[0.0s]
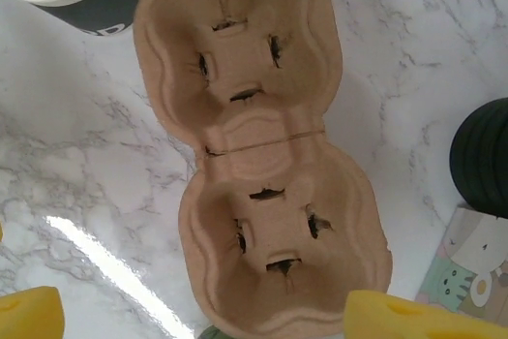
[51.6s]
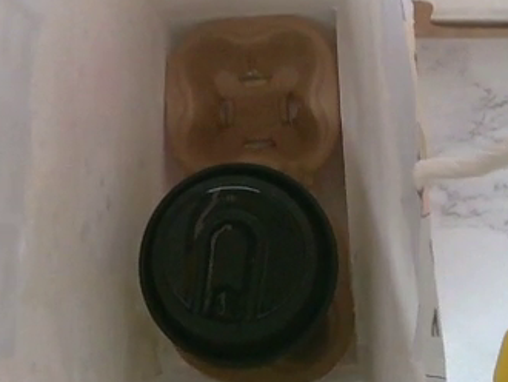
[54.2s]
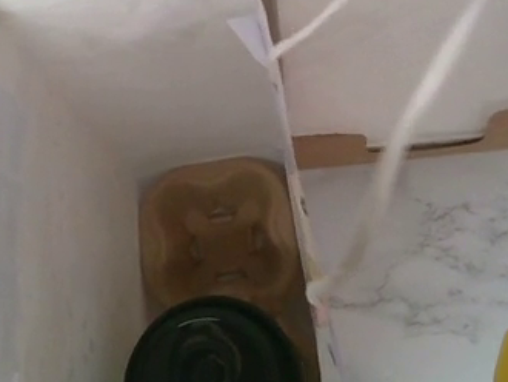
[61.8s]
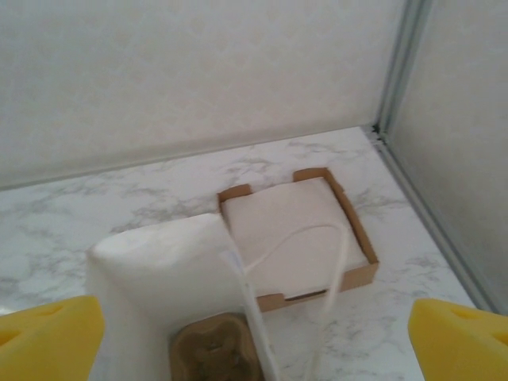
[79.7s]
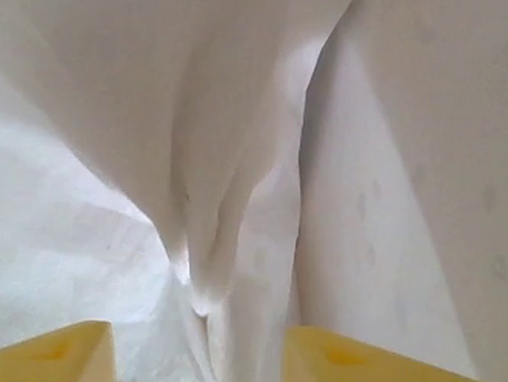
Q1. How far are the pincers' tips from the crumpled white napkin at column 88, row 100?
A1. Close to 46 mm.

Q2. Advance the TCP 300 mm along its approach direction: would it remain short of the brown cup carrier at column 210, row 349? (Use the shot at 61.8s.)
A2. No.

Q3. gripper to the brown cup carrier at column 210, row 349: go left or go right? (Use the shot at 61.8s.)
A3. For the brown cup carrier at column 210, row 349, it's left.

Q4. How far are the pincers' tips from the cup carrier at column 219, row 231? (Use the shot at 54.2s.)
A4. Distance is 356 mm.

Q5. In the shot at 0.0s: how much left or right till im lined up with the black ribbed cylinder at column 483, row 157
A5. Maybe 178 mm right.

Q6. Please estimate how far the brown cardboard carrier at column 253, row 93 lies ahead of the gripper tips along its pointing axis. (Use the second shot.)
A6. Roughly 308 mm.

